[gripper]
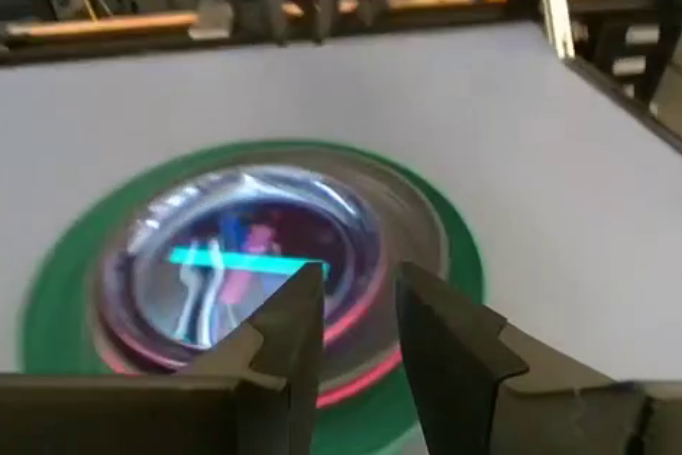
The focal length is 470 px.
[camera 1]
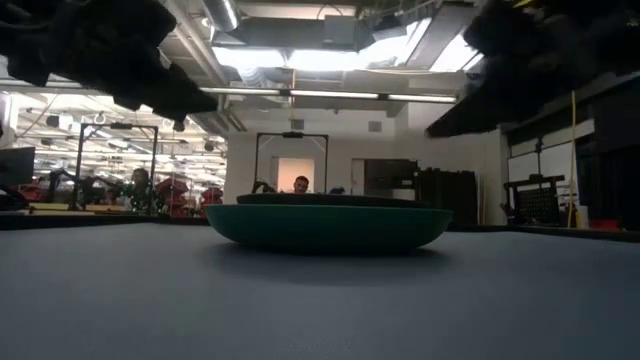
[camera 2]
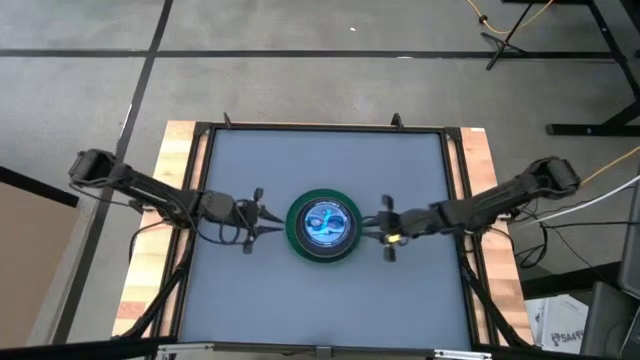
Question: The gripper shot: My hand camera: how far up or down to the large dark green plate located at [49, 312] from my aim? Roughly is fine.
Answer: Moving 0.09 meters down aligns it.

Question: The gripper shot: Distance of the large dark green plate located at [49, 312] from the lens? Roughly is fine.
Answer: Approximately 0.25 meters.

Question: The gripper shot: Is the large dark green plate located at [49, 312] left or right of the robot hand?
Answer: Pretty sure it's left.

